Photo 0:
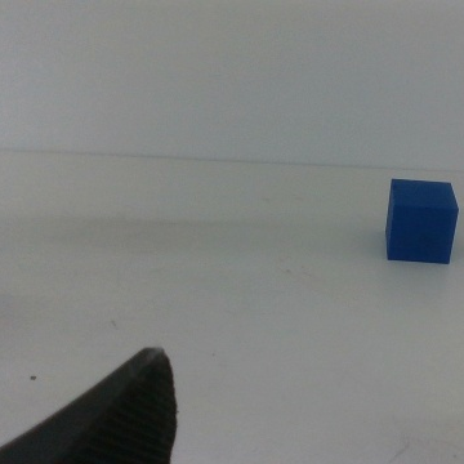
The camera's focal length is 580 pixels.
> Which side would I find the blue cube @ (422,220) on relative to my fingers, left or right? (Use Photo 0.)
right
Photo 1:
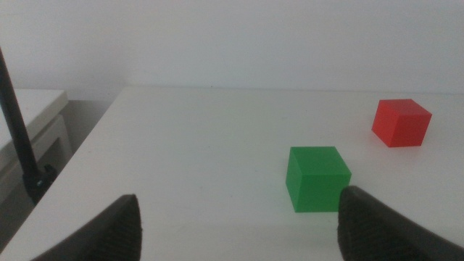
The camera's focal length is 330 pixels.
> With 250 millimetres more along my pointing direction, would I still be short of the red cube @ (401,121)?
yep
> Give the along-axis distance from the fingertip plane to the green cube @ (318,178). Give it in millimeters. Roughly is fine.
191 millimetres
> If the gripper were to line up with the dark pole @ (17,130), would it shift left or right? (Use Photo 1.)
left
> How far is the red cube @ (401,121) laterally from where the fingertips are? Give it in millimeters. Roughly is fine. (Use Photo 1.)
right: 233 millimetres
